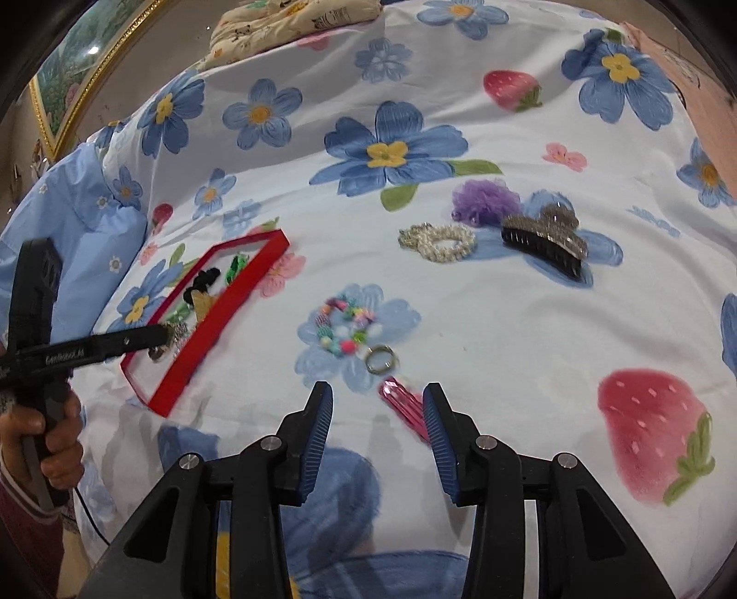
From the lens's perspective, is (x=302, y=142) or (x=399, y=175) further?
(x=302, y=142)

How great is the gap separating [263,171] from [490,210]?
49.3 centimetres

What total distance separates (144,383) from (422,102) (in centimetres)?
66.4

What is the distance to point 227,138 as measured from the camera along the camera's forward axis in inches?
18.93

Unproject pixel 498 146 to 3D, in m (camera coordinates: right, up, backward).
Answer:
(0.207, 0.284, -0.383)

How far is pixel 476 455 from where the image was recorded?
0.070 meters

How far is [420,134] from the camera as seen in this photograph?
1.455ft

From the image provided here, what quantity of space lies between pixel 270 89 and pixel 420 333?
58.2 cm

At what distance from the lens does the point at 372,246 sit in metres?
0.309

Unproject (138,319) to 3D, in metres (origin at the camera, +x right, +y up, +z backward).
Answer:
(-0.481, -0.006, -0.430)

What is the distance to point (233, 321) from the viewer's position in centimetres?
30.9

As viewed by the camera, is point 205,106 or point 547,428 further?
point 205,106

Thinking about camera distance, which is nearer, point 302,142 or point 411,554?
point 411,554

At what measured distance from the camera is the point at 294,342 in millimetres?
255

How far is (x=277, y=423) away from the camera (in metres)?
0.195

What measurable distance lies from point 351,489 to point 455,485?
96mm

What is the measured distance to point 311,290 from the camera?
295 mm

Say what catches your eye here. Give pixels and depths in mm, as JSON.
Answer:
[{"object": "purple pom-pom", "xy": [484, 197], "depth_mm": 274}, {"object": "pink hair clip", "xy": [404, 407], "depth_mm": 177}, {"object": "red tray", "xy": [210, 343], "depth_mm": 285}]
